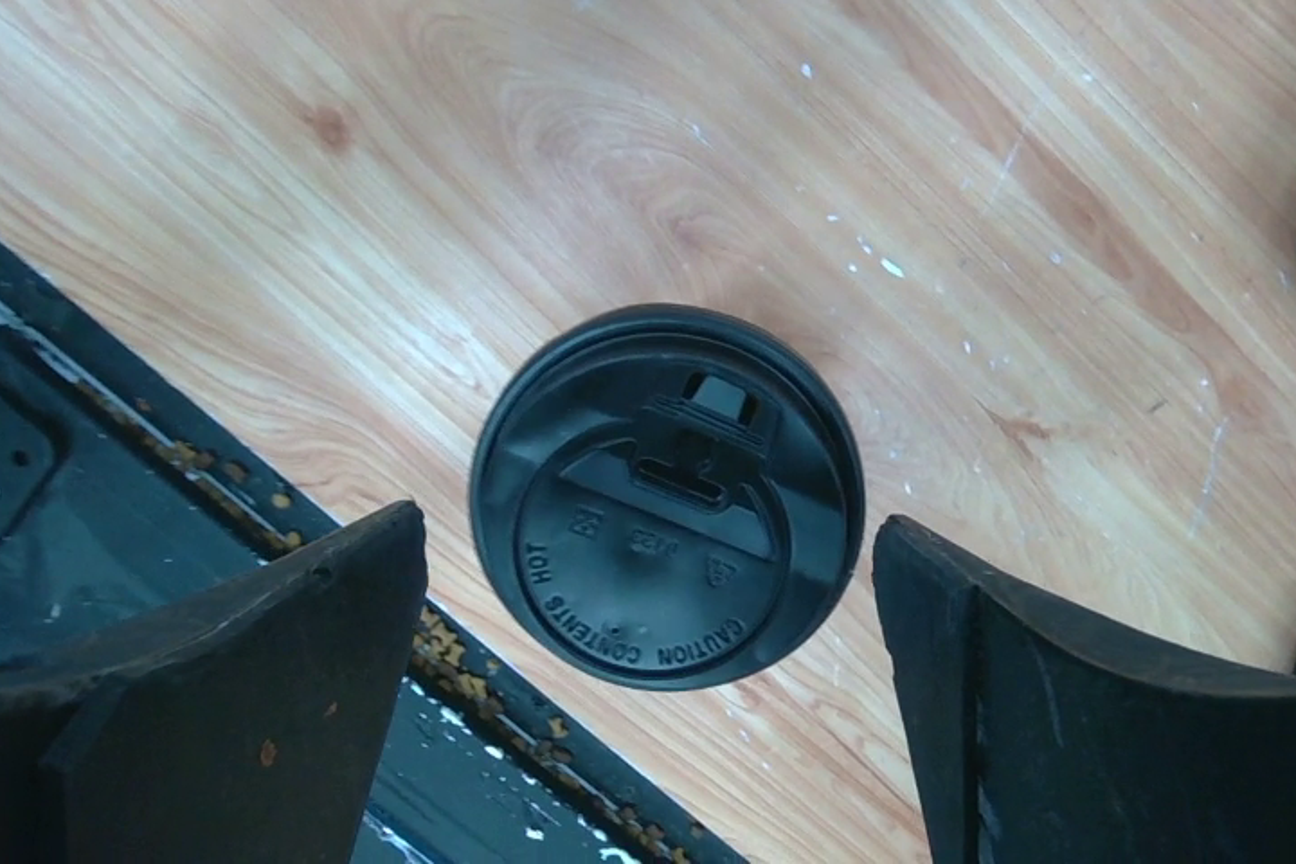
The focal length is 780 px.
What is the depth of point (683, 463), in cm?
15.8
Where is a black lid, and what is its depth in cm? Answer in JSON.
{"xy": [666, 495], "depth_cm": 16.1}
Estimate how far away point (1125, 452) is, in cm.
27.3
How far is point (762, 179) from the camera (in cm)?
25.8
